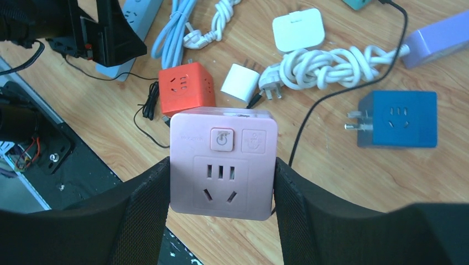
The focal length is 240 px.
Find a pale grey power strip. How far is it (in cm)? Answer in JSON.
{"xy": [140, 10], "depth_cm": 36.9}
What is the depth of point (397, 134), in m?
0.241
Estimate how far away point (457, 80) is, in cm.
28.6
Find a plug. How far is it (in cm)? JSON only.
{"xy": [395, 115], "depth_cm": 24.3}
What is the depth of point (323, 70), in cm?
27.3
